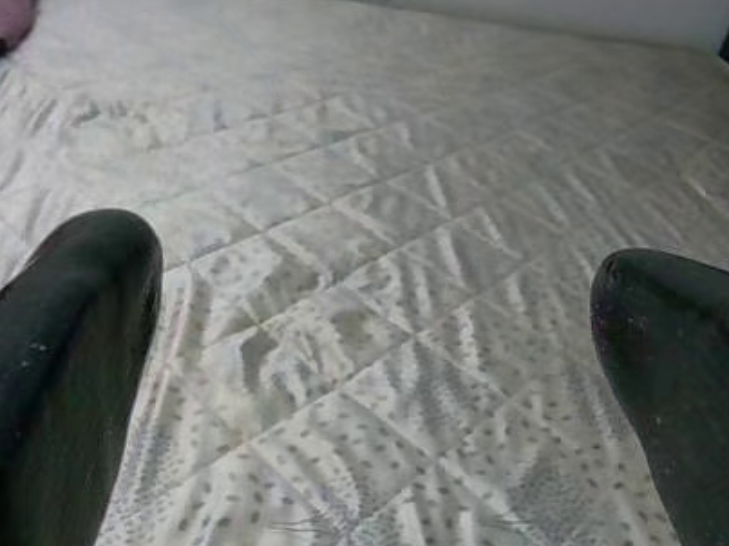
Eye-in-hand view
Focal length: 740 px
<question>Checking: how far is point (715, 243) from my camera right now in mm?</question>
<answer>866</answer>
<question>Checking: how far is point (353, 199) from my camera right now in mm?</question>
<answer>787</answer>
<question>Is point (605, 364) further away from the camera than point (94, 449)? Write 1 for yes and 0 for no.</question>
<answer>1</answer>
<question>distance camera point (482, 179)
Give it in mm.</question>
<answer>873</answer>
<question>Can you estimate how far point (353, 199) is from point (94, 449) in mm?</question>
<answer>713</answer>
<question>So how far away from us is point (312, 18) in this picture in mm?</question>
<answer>1193</answer>
